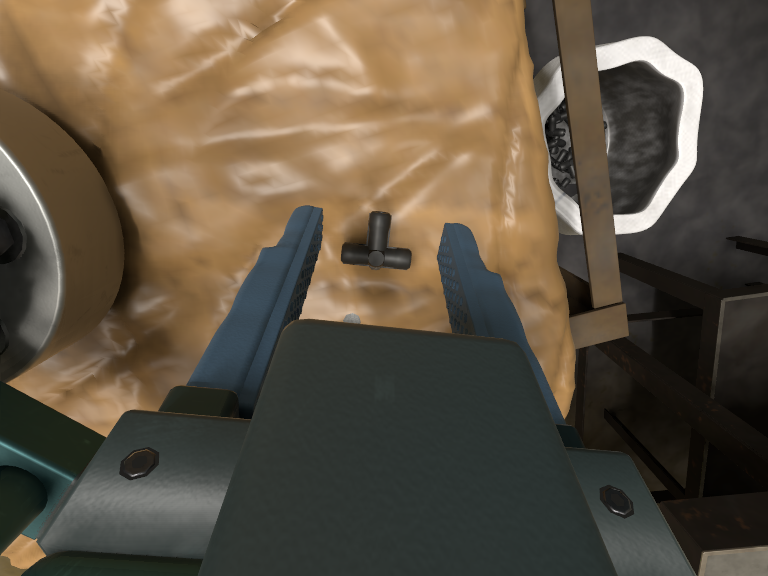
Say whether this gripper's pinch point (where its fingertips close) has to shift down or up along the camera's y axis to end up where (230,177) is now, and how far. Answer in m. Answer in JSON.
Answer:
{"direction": "up", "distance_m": 0.034}

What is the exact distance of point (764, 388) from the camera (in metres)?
0.52

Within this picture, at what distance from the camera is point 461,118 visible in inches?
8.14

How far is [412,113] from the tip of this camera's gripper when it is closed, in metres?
0.08

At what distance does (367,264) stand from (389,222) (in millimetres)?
25

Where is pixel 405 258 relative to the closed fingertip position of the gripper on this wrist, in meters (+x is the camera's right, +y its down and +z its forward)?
(0.012, 0.007, 0.046)

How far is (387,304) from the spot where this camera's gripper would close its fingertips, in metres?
0.07

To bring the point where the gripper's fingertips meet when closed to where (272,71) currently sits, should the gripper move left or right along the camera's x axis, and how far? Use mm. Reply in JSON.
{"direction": "left", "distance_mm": 53}

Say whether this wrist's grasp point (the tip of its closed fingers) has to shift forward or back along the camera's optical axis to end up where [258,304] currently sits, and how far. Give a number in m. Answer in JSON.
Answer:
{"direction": "back", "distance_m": 0.064}

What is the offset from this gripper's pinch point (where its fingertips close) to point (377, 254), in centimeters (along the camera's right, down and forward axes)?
(-0.3, 0.5, 4.5)

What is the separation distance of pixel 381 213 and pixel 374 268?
0.098 feet

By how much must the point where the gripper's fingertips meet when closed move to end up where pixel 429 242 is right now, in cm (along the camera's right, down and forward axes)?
(2.5, -0.2, 5.0)

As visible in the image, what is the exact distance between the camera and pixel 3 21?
0.19 m

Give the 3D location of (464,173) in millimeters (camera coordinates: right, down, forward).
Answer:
(41, -59, 207)

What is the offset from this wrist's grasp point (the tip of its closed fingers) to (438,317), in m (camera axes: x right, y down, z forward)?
(0.033, 0.040, 0.071)

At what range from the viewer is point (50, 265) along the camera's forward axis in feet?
0.57

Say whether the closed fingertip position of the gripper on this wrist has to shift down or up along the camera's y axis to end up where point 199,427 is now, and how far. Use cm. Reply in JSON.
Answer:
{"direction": "down", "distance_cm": 4.3}

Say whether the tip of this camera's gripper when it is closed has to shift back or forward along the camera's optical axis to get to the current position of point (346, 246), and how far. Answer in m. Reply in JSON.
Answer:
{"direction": "forward", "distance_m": 0.045}

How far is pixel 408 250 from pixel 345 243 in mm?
34

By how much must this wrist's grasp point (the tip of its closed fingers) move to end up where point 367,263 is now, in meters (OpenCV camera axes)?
(-0.008, 0.009, 0.048)
